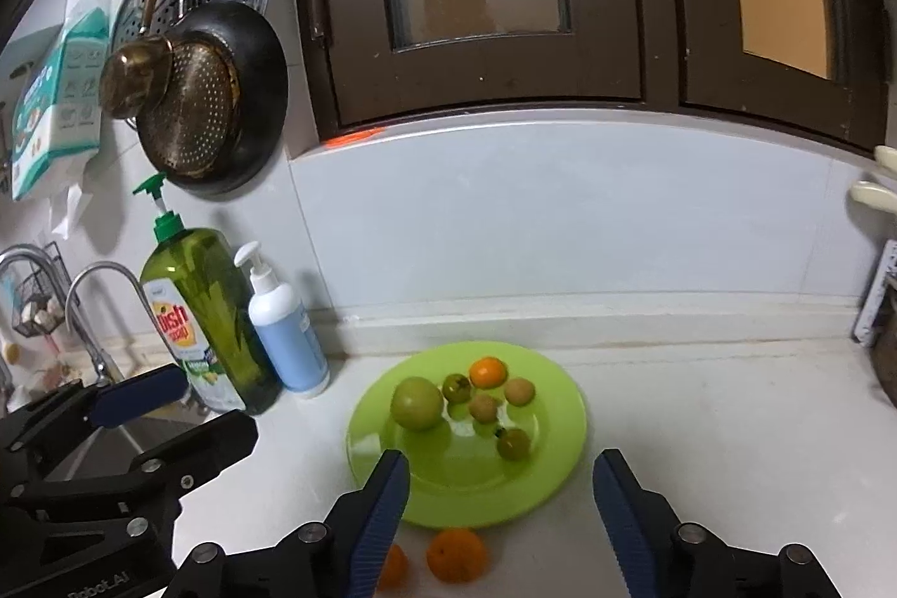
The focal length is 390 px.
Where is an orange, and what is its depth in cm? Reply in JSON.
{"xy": [458, 554], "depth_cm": 23.5}
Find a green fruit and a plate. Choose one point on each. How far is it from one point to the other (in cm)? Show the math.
Green fruit: at (416, 408), depth ≈ 34.1 cm
Plate: at (461, 483), depth ≈ 31.4 cm
Difference in the image plane ≈ 7.3 cm
Depth difference = 34.1 − 31.4 = 2.7 cm
Straight-line distance = √(difference in the image plane² + depth difference²) = √(7.3² + 2.7²) = 7.8 cm
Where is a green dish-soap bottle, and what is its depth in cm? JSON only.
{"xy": [197, 294], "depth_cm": 29.6}
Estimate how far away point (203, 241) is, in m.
0.301
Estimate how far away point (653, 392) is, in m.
0.380
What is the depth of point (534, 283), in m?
0.416
